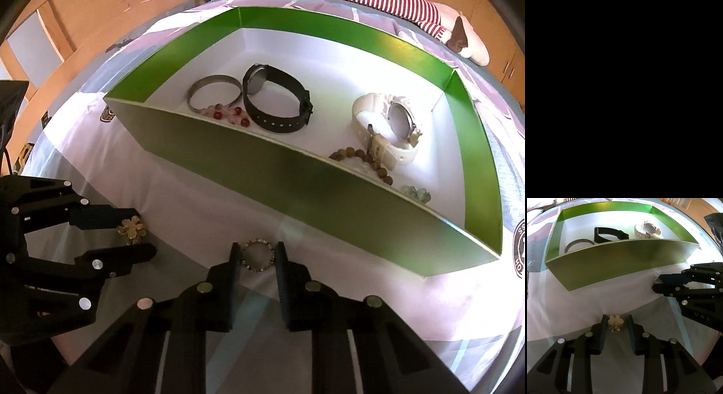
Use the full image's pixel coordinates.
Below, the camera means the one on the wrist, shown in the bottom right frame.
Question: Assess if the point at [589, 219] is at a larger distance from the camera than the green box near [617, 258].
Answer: Yes.

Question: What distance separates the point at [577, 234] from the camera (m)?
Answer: 0.170

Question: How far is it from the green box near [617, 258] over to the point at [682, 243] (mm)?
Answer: 113

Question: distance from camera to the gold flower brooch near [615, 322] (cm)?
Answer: 11.4

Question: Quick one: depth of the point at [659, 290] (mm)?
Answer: 140

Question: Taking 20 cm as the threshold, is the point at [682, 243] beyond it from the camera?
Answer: No.

